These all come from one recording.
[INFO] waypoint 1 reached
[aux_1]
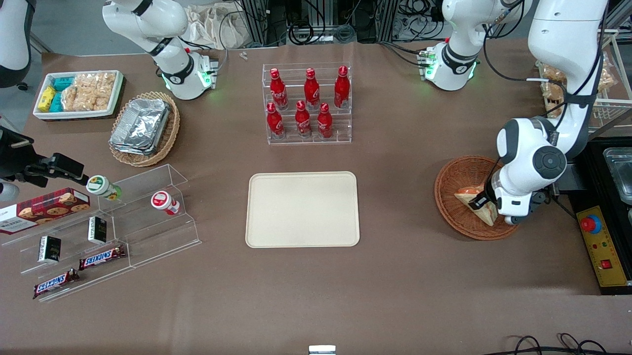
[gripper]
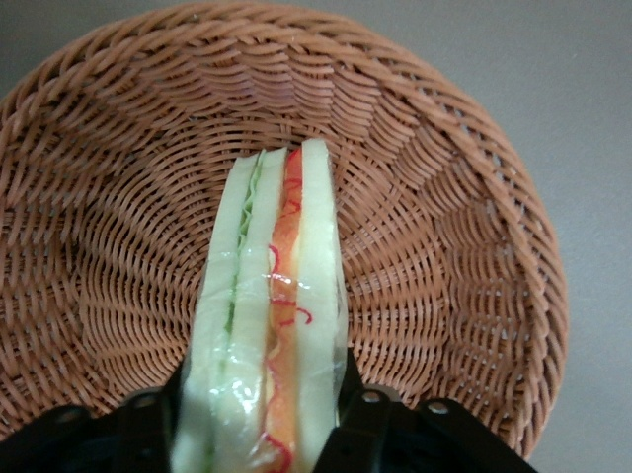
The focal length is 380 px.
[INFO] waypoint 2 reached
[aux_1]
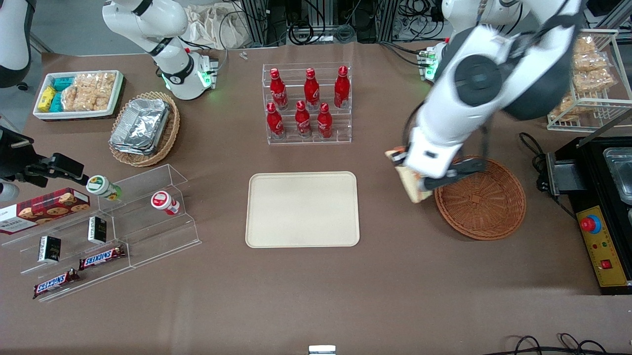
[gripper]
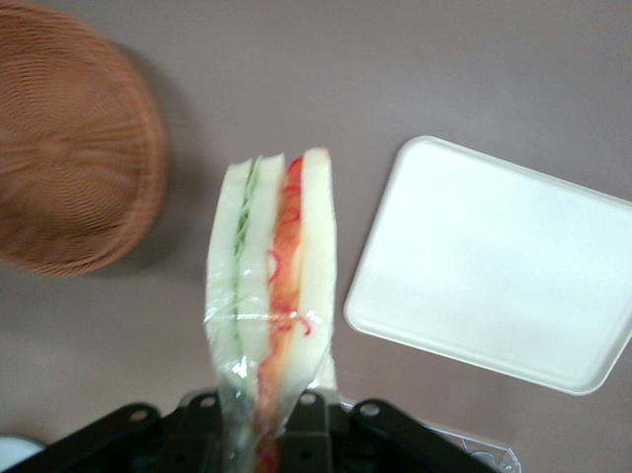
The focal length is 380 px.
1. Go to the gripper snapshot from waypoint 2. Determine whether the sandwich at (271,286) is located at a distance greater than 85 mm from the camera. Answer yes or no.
yes
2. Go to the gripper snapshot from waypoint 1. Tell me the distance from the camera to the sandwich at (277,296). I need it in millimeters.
135 mm
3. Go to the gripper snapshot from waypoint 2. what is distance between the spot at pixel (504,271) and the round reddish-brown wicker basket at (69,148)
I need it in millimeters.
568 mm
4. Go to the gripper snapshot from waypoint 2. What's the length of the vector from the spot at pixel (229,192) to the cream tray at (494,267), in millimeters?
434 mm
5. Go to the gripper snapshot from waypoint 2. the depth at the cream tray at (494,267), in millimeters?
497 mm
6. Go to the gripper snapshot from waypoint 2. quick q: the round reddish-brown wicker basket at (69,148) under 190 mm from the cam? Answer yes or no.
no
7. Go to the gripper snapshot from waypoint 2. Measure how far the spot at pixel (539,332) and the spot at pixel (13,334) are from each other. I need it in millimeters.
732 mm
